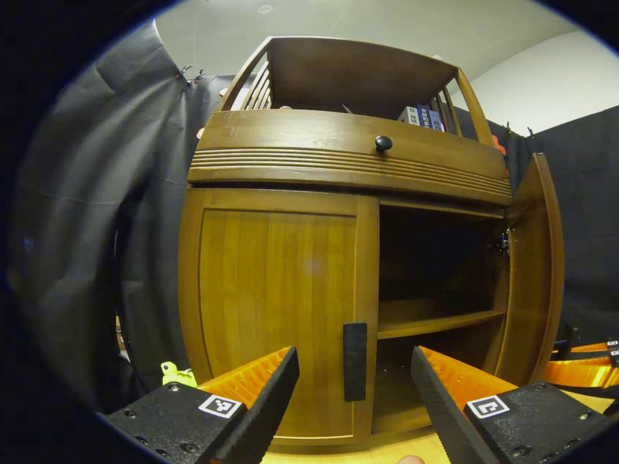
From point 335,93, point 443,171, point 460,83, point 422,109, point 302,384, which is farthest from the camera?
point 335,93

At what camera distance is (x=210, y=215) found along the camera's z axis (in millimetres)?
293

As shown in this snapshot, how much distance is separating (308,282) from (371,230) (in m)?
0.113

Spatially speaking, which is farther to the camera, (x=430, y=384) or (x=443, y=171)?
(x=443, y=171)

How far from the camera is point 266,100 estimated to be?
669mm

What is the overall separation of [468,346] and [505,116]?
5.124 feet

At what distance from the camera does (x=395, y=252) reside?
657mm

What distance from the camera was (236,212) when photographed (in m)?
0.297

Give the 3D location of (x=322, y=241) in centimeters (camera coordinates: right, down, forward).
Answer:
(1.7, 1.4, 29.9)

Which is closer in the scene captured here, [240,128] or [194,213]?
[194,213]

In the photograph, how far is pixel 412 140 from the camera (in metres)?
0.328

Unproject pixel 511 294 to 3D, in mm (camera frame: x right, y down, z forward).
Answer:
(360, 127, 294)

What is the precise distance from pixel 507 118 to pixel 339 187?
5.000ft

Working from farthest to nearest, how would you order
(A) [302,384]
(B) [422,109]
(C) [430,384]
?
(B) [422,109], (A) [302,384], (C) [430,384]

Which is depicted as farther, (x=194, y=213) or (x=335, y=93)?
(x=335, y=93)

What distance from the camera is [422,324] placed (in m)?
0.324

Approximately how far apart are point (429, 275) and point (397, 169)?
1.535 feet

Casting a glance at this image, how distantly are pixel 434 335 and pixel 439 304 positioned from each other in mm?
201

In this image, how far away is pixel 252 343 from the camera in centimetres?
27.2

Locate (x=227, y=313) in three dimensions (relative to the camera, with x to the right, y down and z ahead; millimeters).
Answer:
(-110, 115, 275)

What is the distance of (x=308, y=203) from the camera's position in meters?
0.305

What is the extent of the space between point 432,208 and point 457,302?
1.079 ft

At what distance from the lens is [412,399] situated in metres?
0.408
